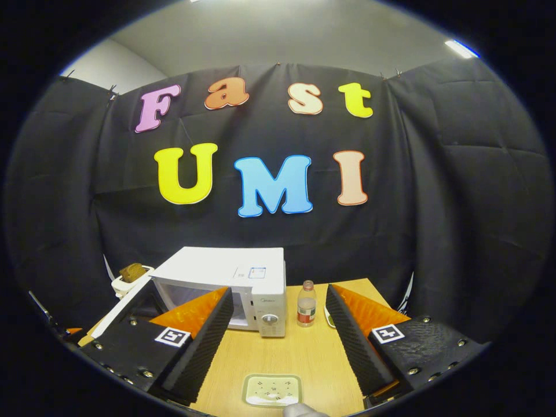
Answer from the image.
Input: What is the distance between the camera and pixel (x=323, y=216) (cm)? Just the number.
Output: 86.5
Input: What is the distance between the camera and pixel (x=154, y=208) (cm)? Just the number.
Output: 78.4
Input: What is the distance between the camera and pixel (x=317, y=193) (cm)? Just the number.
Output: 85.5
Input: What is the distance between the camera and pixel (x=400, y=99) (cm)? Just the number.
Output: 71.9
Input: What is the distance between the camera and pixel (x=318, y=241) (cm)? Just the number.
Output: 87.1
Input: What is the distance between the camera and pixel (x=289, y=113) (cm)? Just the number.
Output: 80.3
